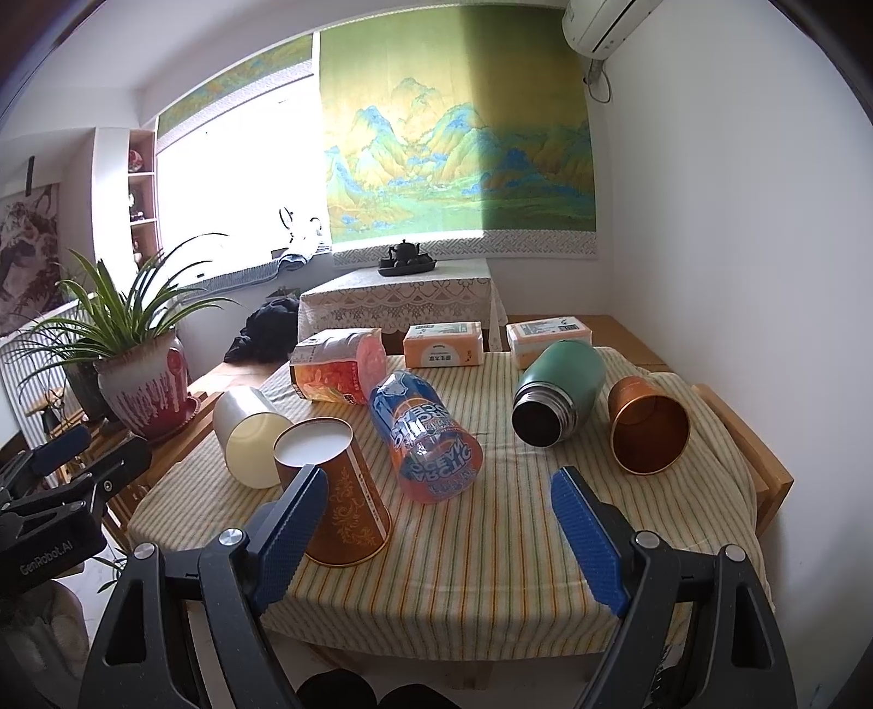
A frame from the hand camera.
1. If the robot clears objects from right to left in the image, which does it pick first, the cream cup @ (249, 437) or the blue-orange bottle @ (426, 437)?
the blue-orange bottle
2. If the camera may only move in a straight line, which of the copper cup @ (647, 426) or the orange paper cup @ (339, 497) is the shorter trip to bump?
the orange paper cup
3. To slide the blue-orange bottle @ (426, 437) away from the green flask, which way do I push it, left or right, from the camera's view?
left
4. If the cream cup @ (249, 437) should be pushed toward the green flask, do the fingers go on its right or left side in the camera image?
left
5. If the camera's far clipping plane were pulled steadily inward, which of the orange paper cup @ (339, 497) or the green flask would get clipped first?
the green flask
